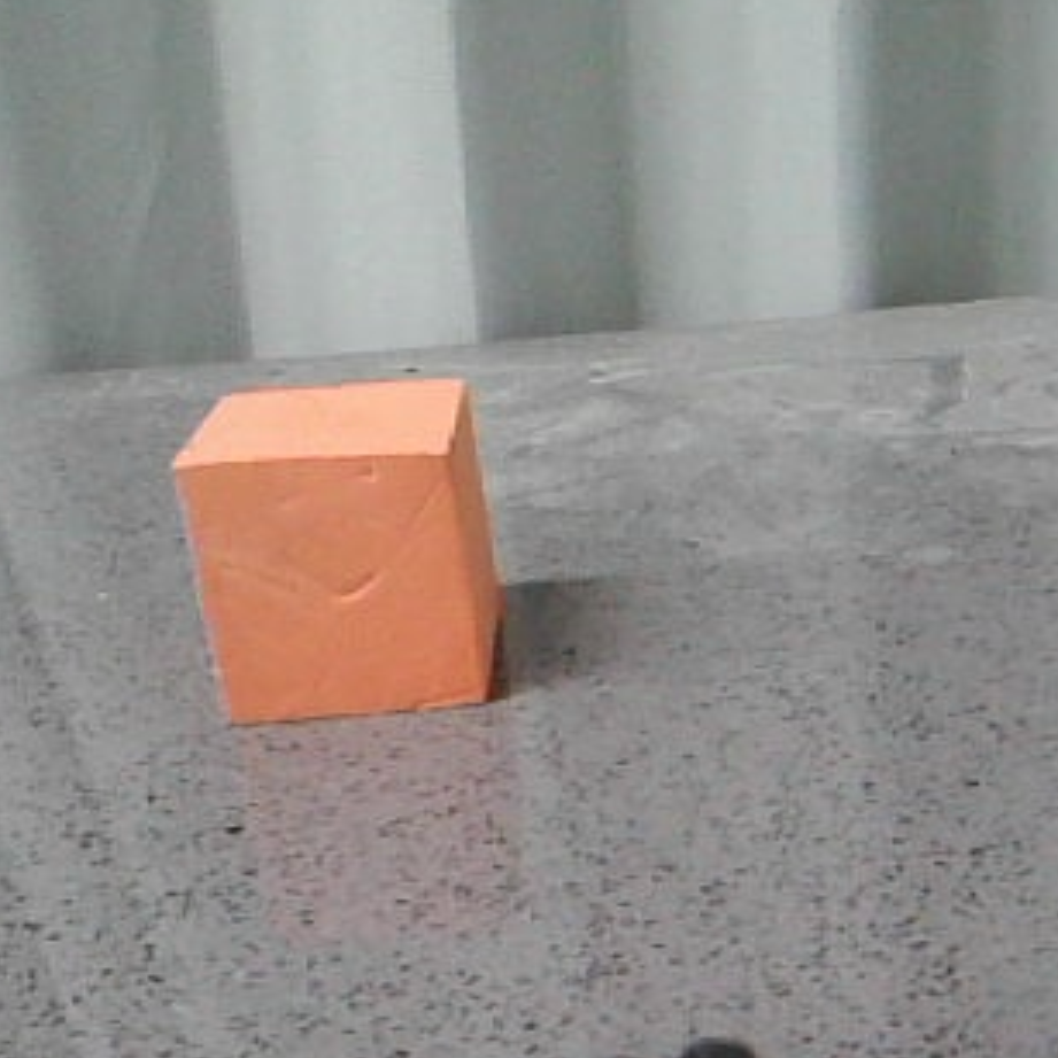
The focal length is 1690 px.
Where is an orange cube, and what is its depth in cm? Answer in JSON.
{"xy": [332, 501], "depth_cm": 36.8}
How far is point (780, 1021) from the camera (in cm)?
27.2
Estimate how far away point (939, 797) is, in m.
0.334
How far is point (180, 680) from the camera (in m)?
0.417
